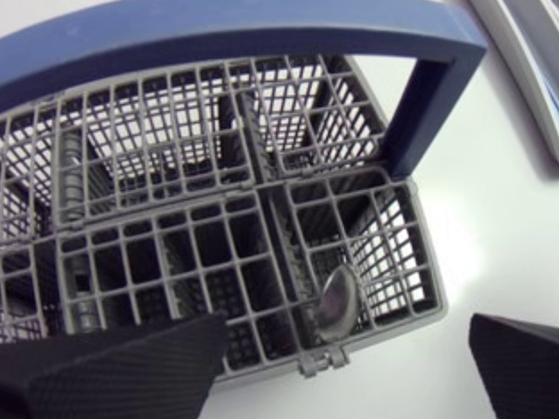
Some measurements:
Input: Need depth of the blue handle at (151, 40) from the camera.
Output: 7.0 centimeters
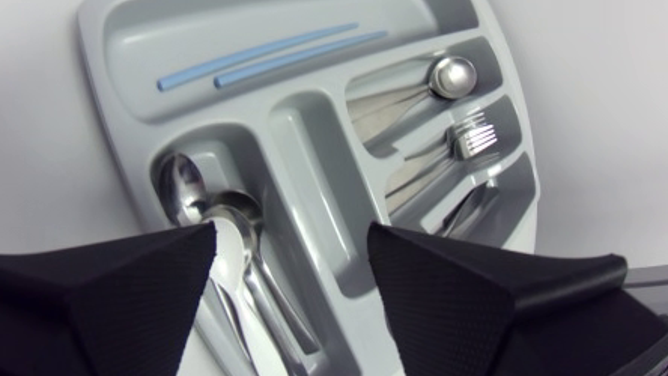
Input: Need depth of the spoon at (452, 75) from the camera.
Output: 32.2 centimeters
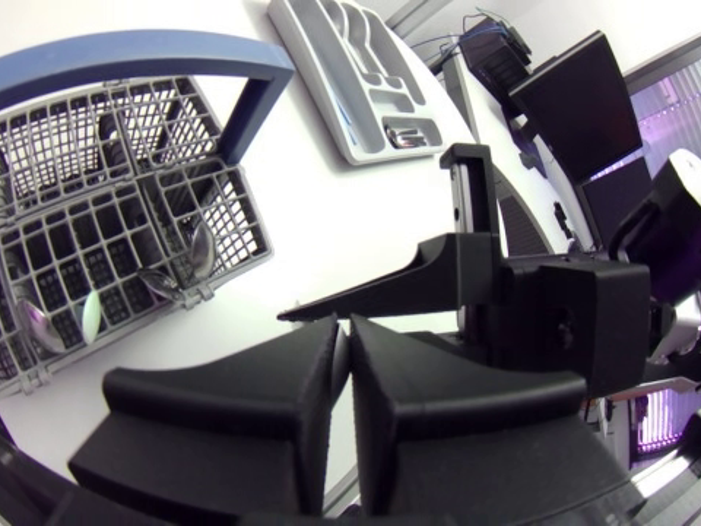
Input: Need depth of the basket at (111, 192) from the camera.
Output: 13.8 centimeters
